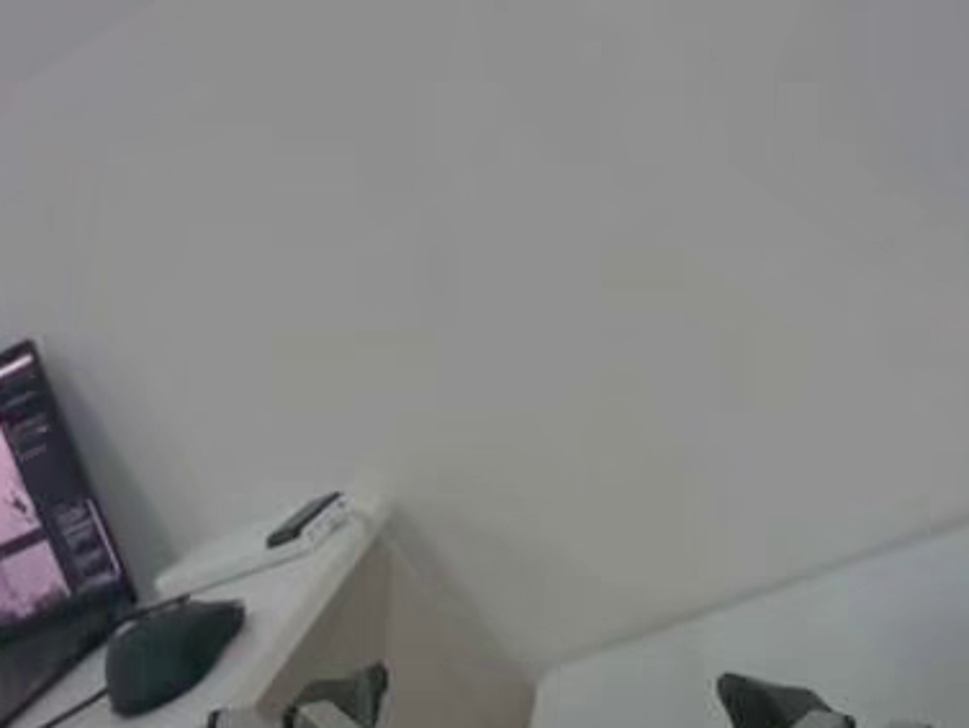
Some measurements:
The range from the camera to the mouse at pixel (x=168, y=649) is 49 centimetres.
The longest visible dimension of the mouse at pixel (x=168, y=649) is 9 centimetres.
